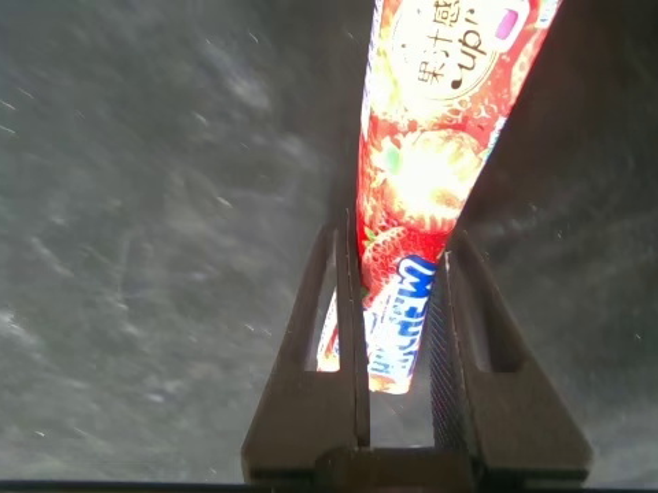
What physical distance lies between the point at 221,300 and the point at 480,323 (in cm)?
8.0

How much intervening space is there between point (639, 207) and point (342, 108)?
0.272ft

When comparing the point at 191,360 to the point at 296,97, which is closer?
the point at 296,97

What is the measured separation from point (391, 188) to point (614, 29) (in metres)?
0.055

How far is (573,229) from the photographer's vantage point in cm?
11.8

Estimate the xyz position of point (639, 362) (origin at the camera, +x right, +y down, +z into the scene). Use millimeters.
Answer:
(114, 43, 155)

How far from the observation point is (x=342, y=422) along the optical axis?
0.076 metres

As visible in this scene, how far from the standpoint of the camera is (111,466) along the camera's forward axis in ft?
0.723

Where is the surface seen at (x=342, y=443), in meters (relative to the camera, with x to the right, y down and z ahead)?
(0.002, 0.032, 0.073)

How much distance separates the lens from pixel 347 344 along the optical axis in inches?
3.60

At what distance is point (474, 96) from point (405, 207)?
27 millimetres

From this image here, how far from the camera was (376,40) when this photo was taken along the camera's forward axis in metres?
0.081

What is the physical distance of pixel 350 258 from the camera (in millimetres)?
111

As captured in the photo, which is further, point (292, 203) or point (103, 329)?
point (103, 329)

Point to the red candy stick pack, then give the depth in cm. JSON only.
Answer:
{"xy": [435, 151], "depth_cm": 8.7}

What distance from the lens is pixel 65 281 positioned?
138 mm

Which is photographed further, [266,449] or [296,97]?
[296,97]

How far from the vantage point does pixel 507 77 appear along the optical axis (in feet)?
0.254
